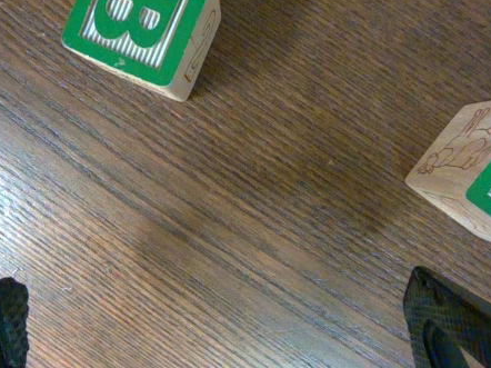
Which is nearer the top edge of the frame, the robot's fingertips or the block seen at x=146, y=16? the block seen at x=146, y=16
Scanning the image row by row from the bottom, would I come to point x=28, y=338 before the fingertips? yes
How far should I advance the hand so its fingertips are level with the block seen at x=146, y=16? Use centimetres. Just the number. 2.9
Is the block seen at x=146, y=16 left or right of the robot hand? left
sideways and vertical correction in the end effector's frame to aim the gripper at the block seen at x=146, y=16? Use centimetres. left 1.4, then up 6.7
